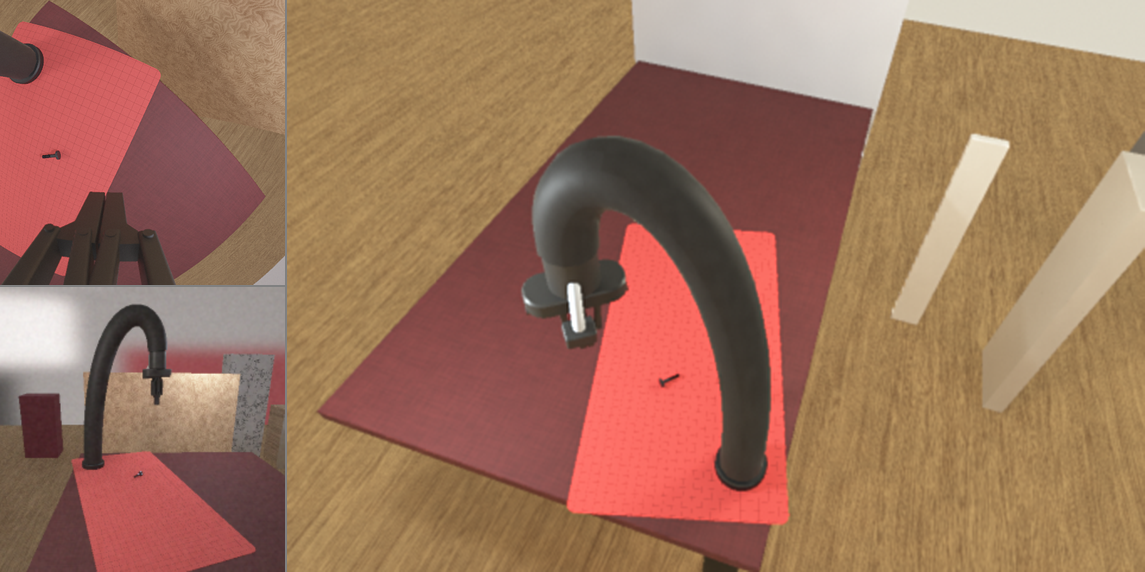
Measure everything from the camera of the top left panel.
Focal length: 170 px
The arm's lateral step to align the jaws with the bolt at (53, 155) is 13.5cm to the left.
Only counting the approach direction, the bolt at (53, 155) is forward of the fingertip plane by 23.4cm.
